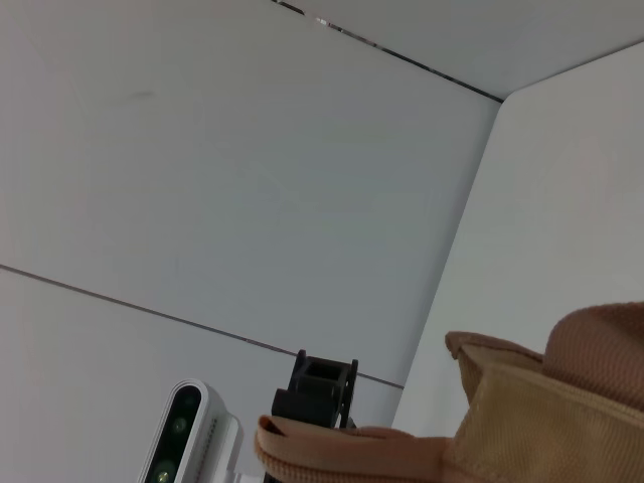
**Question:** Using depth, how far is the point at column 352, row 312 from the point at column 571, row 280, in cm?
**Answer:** 32

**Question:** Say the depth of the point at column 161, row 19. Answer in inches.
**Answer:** 29

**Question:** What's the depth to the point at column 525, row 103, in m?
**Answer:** 0.75

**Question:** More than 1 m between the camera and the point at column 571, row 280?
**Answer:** No

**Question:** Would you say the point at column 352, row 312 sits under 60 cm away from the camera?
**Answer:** No

